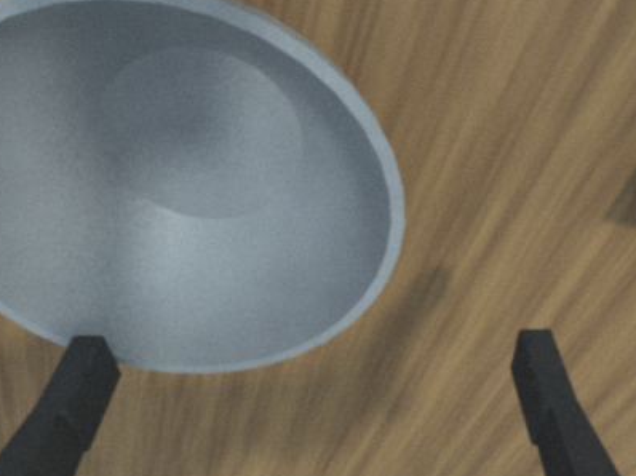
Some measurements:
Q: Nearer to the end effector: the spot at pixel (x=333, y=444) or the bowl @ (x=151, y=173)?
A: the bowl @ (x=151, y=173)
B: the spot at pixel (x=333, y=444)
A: A
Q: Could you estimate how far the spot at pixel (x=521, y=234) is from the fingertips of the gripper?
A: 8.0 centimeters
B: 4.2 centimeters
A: A
